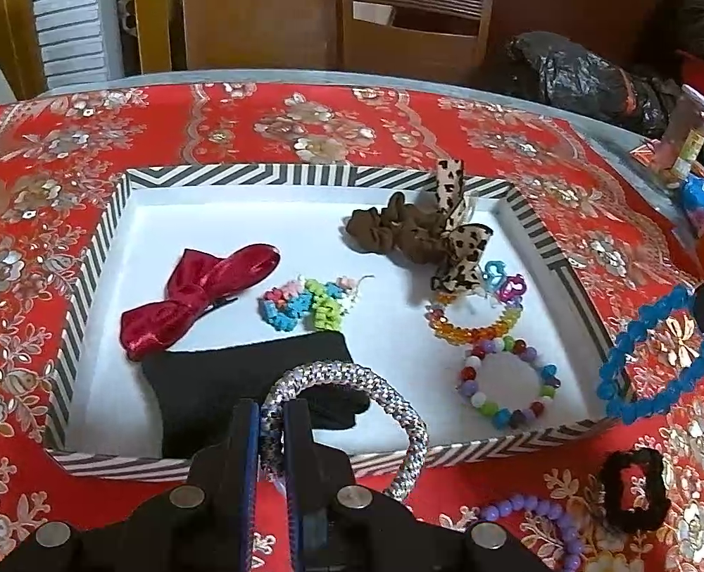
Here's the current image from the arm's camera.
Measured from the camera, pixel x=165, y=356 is 195 mm away.
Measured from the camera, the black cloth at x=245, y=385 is 195 mm away.
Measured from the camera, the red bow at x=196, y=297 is 236 mm away.
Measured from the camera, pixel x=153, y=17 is 830 mm away.
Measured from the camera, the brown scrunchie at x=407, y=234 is 305 mm away.
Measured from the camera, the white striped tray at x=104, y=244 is 248 mm away.
